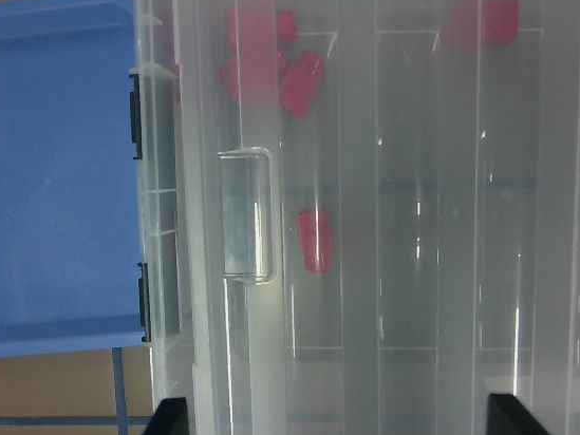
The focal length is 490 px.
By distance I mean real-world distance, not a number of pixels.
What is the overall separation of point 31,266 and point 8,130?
137mm

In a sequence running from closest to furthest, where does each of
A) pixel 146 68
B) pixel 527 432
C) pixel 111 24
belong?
pixel 527 432 < pixel 146 68 < pixel 111 24

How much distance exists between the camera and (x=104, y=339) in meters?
0.482

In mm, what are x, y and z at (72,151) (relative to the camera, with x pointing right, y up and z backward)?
(-213, 65, -483)

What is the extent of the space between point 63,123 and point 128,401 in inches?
11.42

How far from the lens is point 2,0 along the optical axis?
1.451ft

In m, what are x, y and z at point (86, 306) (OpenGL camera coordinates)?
(-0.207, -0.091, -0.498)

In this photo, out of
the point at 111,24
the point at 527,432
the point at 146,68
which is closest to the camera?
the point at 527,432

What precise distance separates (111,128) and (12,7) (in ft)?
0.426

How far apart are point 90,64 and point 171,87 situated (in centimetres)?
19.8

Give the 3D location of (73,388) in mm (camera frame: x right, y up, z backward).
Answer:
(-226, -179, -511)

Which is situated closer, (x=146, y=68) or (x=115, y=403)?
(x=146, y=68)

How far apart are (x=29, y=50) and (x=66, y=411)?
36.8 cm

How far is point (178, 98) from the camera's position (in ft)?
1.086

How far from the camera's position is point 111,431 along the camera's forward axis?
20.22 inches

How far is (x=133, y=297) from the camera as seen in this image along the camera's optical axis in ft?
1.621

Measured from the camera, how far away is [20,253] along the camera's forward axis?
49.7 centimetres

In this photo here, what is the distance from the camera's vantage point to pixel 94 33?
0.467m

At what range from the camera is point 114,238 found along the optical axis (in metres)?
0.489

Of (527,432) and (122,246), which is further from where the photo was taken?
(122,246)

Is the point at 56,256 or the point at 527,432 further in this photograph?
the point at 56,256

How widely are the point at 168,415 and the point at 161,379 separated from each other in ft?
0.675

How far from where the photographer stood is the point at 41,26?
1.505ft
